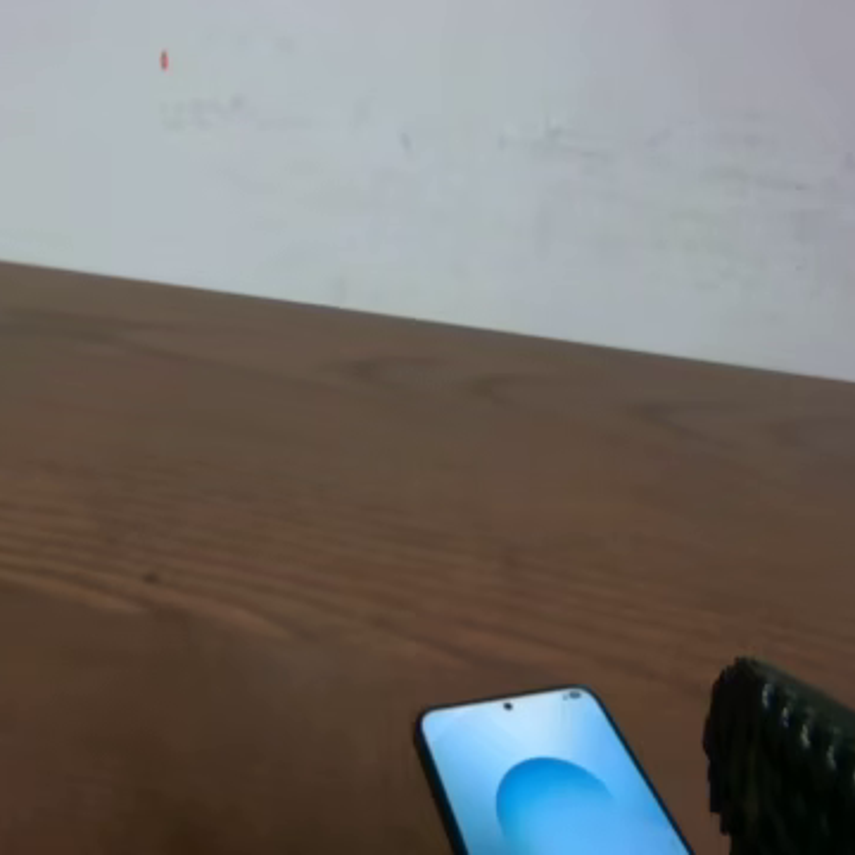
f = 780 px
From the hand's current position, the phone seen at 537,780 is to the right.
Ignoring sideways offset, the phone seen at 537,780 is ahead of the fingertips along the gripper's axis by 4 inches.
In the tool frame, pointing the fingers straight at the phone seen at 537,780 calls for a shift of 3 inches to the right and 6 inches down.
